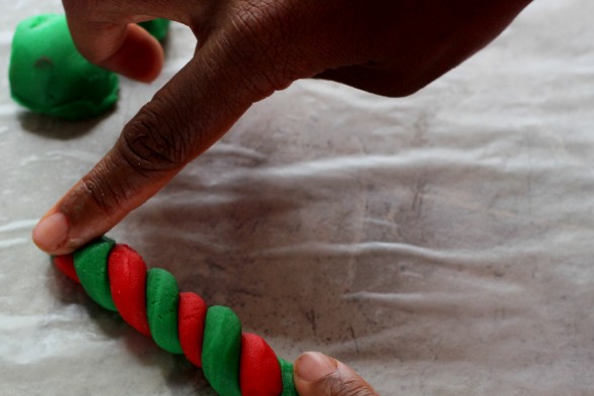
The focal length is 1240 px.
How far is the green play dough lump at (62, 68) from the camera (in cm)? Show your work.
Endpoints: (8, 76), (118, 76)
True size ≈ 3.7 cm
Apparent size = 118 − 8 = 110 px
Distance from the camera = focal length × true size / apparent size = 1240 × 3.7 / 110 = 41.7 cm
